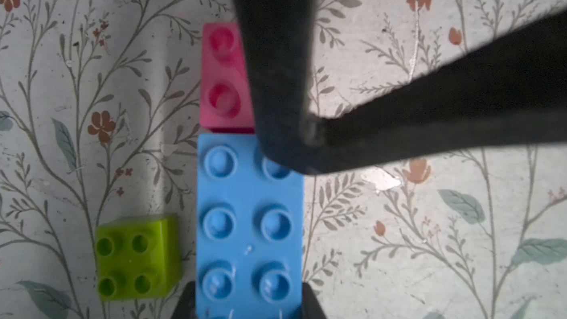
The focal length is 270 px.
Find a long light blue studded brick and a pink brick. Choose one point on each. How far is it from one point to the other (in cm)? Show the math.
Long light blue studded brick: at (250, 192), depth: about 8.1 cm
Pink brick: at (226, 97), depth: about 8.8 cm
Difference in the image plane: about 2.9 cm
Depth difference = 8.8 - 8.1 = 0.7 cm
Distance = sqrt(difference in the image plane^2 + depth difference^2) = sqrt(2.9^2 + 0.7^2) = 3.0 cm
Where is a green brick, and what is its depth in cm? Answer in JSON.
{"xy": [137, 243], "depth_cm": 12.1}
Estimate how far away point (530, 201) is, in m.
0.129
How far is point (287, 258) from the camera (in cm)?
7.9
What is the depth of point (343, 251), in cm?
13.4
